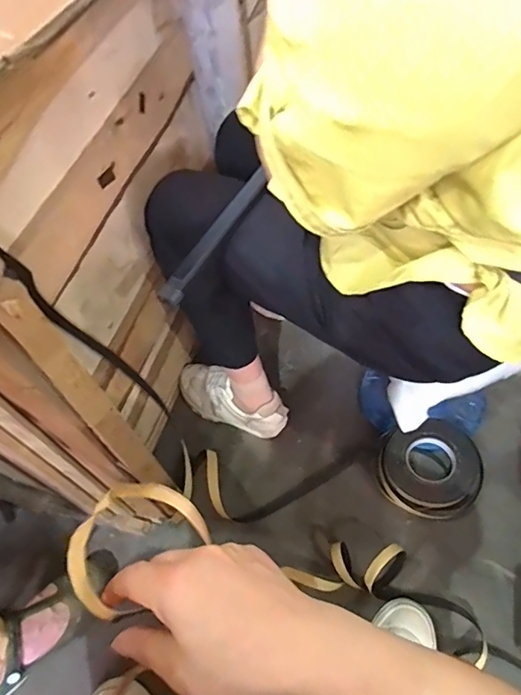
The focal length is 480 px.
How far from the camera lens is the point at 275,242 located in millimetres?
548

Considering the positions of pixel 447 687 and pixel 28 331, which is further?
pixel 28 331

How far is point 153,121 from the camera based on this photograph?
2.393 ft

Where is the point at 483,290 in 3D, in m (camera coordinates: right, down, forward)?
(0.183, -0.045, 0.389)

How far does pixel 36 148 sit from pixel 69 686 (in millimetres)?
697

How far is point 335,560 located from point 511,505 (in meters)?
0.30

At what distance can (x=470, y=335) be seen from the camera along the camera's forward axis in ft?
1.41

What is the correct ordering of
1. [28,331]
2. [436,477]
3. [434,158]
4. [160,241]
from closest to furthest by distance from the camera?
[434,158]
[28,331]
[160,241]
[436,477]

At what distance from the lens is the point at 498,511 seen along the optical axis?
2.326 feet

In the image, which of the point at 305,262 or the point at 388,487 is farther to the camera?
the point at 388,487

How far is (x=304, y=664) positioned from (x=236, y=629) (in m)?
0.04

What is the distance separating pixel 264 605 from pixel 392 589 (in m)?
0.55

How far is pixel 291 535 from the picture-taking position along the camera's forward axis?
0.75m

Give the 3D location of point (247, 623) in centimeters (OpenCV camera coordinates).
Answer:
(-0.6, 13.4, 21.9)

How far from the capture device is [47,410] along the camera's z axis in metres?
0.49

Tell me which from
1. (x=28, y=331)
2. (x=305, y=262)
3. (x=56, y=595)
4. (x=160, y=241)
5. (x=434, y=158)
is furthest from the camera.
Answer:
(x=56, y=595)

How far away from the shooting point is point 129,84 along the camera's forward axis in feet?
2.31

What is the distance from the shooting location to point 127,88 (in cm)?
70.1

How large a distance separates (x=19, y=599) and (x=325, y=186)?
75.8 cm

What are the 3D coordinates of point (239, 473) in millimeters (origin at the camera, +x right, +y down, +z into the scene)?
(-34, 223, 824)

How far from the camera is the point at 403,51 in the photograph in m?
0.25

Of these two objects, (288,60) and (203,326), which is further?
(203,326)

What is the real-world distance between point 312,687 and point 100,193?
23.16 inches
